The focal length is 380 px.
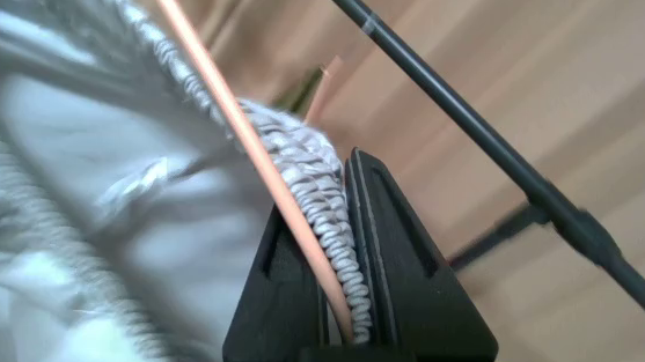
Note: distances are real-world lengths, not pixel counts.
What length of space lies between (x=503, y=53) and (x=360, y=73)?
0.197 metres

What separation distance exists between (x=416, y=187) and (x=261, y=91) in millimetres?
324

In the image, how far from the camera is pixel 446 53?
0.521 meters

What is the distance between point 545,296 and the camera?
1.916 feet

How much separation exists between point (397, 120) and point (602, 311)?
40.5 cm

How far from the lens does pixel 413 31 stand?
0.532 meters

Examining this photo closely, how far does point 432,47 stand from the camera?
0.527 meters

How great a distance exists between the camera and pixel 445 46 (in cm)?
51.8

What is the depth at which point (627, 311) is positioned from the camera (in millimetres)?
548

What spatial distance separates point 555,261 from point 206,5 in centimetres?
69.6

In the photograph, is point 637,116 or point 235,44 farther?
point 235,44

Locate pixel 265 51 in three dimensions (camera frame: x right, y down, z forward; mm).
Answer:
(-100, -228, 656)

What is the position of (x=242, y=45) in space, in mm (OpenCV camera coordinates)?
(-144, -244, 671)

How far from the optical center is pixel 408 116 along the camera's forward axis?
1.888 feet

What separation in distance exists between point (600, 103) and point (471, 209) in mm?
212

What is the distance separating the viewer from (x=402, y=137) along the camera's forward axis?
58.9cm

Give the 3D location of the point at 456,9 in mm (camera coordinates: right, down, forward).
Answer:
(175, -223, 495)

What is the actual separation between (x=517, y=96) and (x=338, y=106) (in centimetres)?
26.1

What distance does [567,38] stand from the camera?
0.461 metres

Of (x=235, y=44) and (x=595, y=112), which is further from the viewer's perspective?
(x=235, y=44)
